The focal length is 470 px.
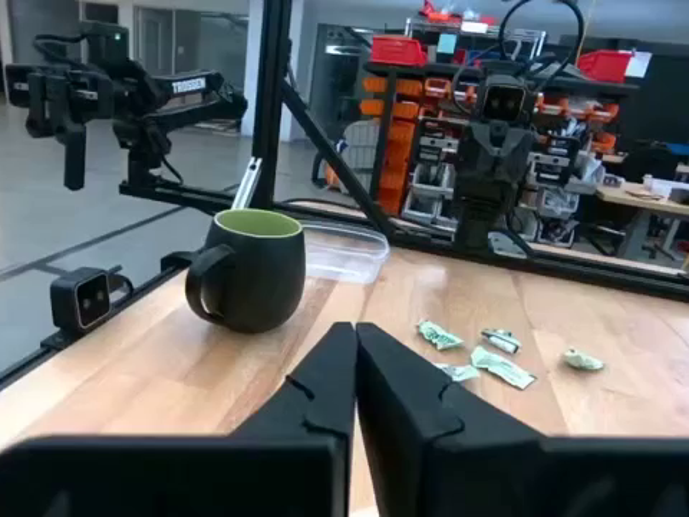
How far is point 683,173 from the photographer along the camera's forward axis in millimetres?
3177

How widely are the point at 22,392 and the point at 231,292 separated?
7.06 inches

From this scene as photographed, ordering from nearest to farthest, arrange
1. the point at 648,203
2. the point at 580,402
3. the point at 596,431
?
the point at 596,431 → the point at 580,402 → the point at 648,203

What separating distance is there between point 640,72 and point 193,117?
4.023 m

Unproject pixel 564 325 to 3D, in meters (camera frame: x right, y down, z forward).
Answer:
(0.263, 0.080, 0.579)

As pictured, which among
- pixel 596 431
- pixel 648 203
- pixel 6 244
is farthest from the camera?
pixel 6 244

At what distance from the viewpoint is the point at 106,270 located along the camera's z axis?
0.439 meters

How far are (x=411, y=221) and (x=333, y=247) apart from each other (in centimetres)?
20.2

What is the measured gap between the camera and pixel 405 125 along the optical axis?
2.557 m

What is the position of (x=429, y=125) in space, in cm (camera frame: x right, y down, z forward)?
(42.4, -66.9, 238.5)

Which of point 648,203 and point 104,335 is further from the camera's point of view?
point 648,203

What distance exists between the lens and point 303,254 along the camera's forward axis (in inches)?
17.77

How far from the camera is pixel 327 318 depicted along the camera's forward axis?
50.9 cm

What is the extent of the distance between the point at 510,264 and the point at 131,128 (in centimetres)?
66.9

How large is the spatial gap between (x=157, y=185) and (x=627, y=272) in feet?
2.657

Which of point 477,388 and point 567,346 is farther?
point 567,346

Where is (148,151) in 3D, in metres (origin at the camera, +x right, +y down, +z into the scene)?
(-0.353, -0.192, 0.808)

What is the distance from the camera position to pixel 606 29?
3988 millimetres

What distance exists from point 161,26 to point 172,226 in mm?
3096

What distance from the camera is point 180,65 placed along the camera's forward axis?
5.192 m

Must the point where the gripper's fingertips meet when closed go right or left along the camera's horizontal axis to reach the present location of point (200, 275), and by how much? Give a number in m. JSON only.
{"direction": "left", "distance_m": 0.124}

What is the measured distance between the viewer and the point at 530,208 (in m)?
2.340

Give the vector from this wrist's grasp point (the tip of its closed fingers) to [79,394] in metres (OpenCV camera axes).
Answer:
(-0.201, 0.083, 0.223)

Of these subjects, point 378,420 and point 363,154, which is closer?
point 378,420

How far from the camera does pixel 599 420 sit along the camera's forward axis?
40.9cm

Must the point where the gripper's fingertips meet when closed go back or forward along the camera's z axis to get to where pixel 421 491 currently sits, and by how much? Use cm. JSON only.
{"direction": "back", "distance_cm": 4.6}

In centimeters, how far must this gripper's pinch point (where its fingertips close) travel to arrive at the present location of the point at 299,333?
36.5
